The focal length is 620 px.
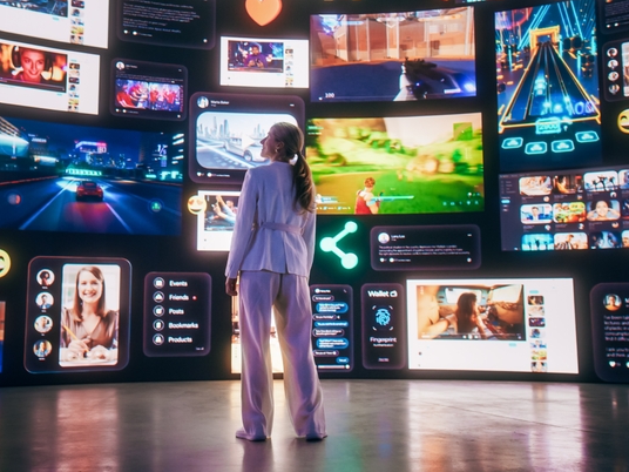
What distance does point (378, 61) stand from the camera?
5.83 m

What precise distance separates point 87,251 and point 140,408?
178cm

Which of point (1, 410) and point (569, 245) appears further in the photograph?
point (569, 245)

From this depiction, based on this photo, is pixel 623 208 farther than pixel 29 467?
Yes

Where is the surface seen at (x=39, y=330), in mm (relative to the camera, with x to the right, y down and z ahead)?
(-2208, 756, 4941)

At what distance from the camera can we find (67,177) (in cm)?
508

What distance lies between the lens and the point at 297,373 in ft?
9.88

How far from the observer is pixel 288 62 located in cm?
587

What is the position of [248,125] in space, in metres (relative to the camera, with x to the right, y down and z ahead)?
(-0.61, -1.01, 5.65)

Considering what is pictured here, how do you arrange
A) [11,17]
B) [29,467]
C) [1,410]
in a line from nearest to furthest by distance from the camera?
[29,467] < [1,410] < [11,17]

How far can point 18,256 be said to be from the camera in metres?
4.91

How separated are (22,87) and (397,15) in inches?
133

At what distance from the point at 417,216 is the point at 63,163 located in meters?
3.08

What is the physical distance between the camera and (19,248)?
492 centimetres

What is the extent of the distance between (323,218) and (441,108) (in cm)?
149

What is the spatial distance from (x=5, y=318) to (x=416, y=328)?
3436 millimetres

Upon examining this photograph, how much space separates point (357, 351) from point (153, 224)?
2.14 meters

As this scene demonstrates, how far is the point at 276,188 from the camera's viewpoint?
313 cm

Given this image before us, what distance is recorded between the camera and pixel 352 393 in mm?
4668

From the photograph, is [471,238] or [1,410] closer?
[1,410]

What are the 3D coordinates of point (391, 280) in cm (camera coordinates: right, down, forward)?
(69, 40, 570)

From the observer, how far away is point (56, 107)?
514 cm

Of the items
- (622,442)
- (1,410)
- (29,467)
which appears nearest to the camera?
(29,467)
